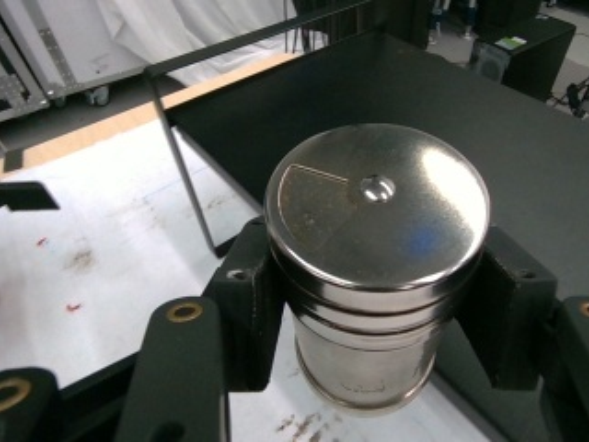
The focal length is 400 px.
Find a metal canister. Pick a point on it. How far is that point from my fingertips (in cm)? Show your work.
Where the fingertips would meet: at (360, 243), depth ≈ 11.2 cm
Metal canister: at (376, 199), depth ≈ 7.0 cm
Ahead = object depth − fingertip depth = 7.0 − 11.2 = -4.2 cm
Right of the fingertips ≈ -0.1 cm
Down from the fingertips ≈ -1.0 cm
Straight-line distance = √(ahead² + right² + down²) = √((-4.2)² + (-0.1)² + (-1.0)²) = 4.3 cm
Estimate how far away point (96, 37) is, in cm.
160.4
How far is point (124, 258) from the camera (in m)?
0.379
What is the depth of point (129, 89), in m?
1.842
